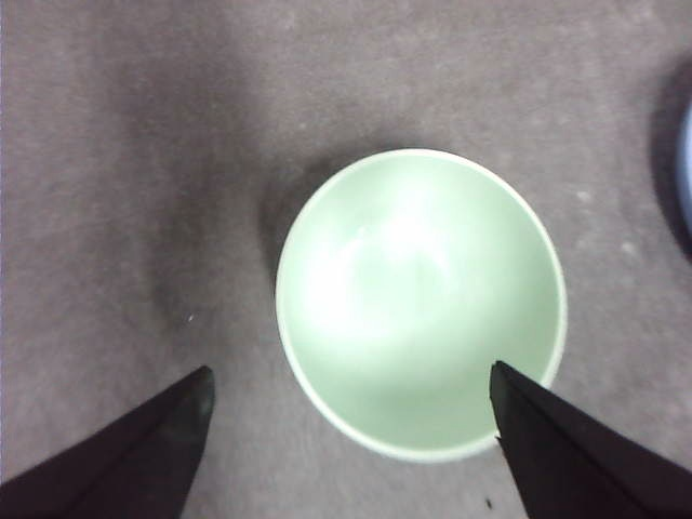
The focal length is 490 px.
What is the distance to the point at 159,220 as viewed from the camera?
256mm

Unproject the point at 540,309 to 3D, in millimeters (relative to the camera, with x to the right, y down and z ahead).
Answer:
(92, 24, 242)

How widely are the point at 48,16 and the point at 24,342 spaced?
0.559ft

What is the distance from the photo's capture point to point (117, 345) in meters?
0.244

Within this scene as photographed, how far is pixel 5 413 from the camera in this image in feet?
0.752

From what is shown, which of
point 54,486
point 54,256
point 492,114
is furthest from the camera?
point 492,114

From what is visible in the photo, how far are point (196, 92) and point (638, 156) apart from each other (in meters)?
0.281

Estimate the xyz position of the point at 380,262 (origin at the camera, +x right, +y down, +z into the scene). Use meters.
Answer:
(0.014, 0.001, 0.268)

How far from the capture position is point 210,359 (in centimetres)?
25.2

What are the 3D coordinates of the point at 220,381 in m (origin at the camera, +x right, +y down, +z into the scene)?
(-0.069, 0.062, 0.252)

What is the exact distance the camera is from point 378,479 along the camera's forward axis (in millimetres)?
262

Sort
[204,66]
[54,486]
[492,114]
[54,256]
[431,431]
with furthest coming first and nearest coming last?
1. [492,114]
2. [204,66]
3. [54,256]
4. [431,431]
5. [54,486]

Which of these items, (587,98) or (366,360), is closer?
(366,360)

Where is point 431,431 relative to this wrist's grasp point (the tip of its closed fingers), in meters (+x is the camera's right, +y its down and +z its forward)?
(0.034, 0.048, 0.098)

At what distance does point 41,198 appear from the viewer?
24.6 centimetres

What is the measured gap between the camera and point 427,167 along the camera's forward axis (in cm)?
23.9

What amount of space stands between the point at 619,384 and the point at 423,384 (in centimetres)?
13.2

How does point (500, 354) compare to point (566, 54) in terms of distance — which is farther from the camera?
point (566, 54)

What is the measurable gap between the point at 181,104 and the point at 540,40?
0.230 m

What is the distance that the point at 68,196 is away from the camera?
0.817 feet

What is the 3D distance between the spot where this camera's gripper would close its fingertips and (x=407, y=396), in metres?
0.132

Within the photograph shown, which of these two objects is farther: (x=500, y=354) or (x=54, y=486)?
(x=500, y=354)

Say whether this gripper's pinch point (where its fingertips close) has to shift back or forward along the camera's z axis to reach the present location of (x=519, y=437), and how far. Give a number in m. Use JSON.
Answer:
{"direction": "back", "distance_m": 0.020}

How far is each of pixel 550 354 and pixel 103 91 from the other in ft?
0.860

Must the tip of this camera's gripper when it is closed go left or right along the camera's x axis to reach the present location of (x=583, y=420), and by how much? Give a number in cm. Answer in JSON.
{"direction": "right", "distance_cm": 4.1}

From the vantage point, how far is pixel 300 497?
0.252 metres

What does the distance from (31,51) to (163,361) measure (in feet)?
0.576
